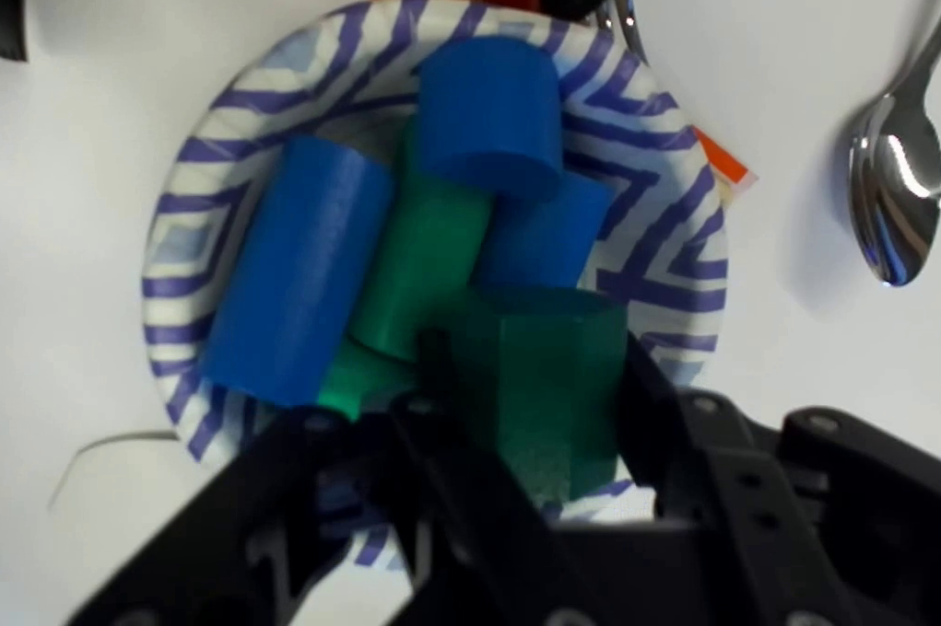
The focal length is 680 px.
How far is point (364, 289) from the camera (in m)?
0.17
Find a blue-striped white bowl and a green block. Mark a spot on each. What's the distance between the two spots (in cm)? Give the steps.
Blue-striped white bowl: pixel (329, 88), depth ≈ 15.6 cm
Green block: pixel (440, 217), depth ≈ 16.4 cm
Offset in the image plane ≈ 3.9 cm
Depth offset = 16.4 - 15.6 = 0.8 cm
Total distance = √(offset in the image plane² + depth offset²) = √(3.9² + 0.8²) = 4.0 cm
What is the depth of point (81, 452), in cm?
20.5
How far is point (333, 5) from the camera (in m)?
0.18
